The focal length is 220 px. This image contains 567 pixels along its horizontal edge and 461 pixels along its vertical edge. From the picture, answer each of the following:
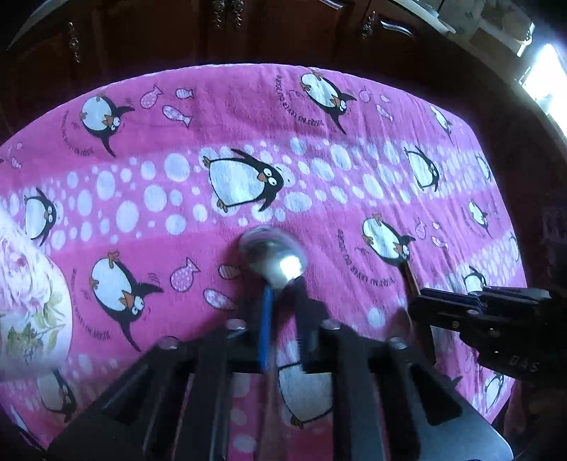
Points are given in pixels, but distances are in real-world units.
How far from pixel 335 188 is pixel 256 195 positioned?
6.2cm

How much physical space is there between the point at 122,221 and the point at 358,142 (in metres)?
0.202

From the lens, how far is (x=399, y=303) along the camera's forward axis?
0.436 ft

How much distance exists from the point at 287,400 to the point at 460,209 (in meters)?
0.267

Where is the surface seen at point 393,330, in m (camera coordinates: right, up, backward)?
(0.077, -0.067, -0.123)

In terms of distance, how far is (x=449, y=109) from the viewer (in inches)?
21.94

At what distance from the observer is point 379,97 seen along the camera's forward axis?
179 millimetres

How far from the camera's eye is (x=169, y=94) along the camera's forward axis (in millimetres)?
128

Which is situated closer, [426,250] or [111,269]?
[111,269]

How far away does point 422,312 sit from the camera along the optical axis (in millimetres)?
120

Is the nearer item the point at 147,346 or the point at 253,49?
the point at 147,346

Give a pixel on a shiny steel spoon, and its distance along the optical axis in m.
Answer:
(273, 255), 0.119 m

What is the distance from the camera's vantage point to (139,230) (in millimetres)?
120

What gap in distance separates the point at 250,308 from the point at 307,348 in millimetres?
33

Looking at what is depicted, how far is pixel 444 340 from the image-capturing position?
0.124m

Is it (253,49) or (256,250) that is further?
(253,49)

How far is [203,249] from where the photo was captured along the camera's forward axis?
0.125m

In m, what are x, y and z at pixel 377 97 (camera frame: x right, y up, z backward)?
(0.100, 0.139, -0.178)
